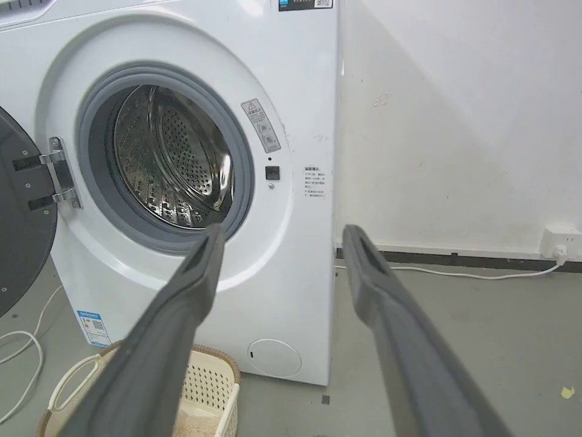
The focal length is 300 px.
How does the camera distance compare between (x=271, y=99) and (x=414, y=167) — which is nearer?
(x=271, y=99)

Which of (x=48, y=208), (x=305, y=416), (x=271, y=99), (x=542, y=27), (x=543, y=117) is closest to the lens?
(x=271, y=99)

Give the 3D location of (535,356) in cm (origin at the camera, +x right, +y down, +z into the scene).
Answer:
(57.6, 32.6, 71.1)

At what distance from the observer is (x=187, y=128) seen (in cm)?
81.0

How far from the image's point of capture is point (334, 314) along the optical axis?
0.859 meters

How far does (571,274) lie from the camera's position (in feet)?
3.202

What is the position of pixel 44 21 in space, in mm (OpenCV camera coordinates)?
(-384, -308, 424)

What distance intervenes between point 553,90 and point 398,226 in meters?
0.548

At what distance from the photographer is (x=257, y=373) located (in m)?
0.654

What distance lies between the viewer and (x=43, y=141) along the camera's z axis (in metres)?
0.519

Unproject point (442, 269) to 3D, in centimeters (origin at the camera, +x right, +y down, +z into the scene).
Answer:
(51.1, 17.2, 103.1)

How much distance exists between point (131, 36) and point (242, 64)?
18.1 cm

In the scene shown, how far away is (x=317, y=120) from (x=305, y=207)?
0.131 m

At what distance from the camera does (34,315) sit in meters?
0.885

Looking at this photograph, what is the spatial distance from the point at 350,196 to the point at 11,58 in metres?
0.889

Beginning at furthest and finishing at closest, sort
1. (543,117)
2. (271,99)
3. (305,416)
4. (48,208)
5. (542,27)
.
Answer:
1. (543,117)
2. (542,27)
3. (305,416)
4. (48,208)
5. (271,99)

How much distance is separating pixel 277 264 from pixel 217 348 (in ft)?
0.877

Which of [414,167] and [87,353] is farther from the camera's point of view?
[414,167]

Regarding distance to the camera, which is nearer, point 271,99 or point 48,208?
point 271,99

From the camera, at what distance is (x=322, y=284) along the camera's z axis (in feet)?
1.704

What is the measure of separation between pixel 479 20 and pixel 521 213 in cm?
57.2

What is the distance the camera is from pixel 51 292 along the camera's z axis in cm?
98.2

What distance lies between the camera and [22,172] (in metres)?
0.475
